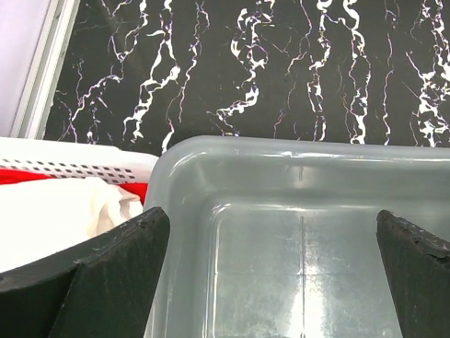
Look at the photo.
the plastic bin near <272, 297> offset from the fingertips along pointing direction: 74 mm.
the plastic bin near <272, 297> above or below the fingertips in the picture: Below.
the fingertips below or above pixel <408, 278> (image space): Above.
